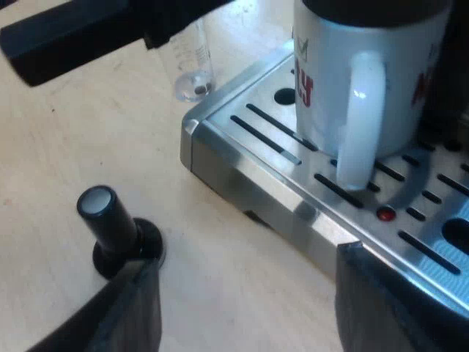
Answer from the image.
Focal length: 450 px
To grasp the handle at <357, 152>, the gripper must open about 0.016 m.
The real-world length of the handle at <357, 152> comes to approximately 0.069 m.
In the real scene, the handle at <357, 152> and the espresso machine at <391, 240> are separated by 0.065 m, point to point.
